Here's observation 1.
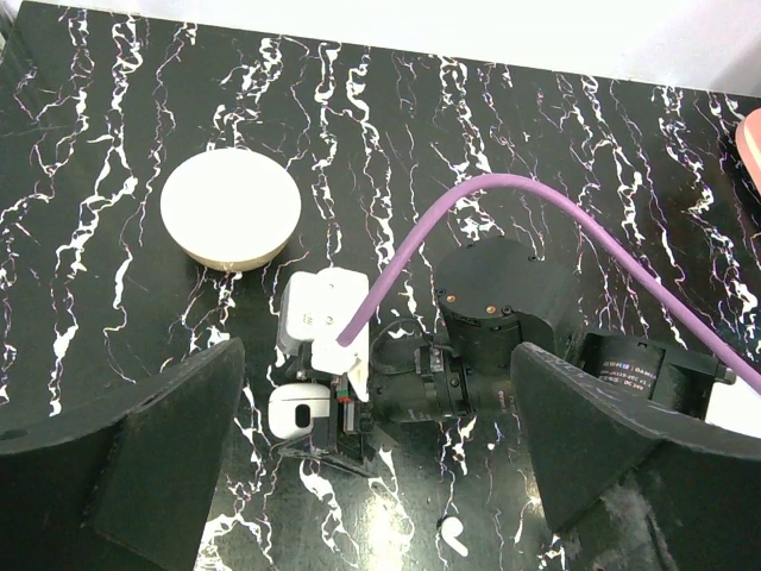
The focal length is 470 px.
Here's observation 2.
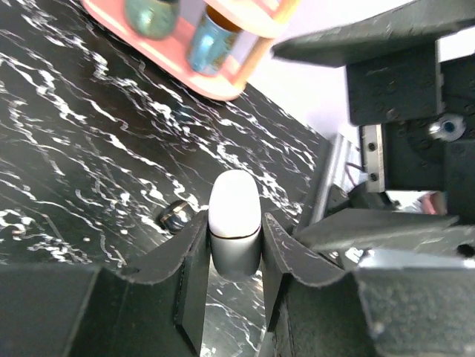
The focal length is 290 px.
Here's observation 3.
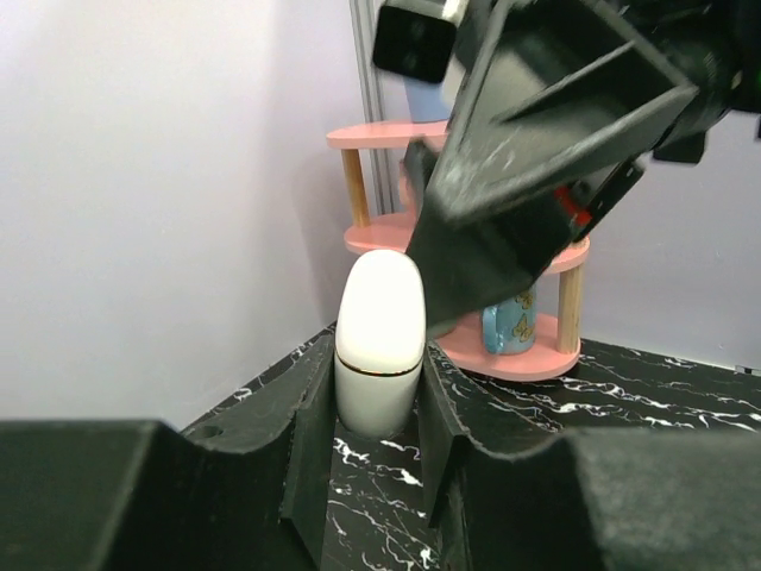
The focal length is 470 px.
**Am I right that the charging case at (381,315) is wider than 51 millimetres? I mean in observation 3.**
no

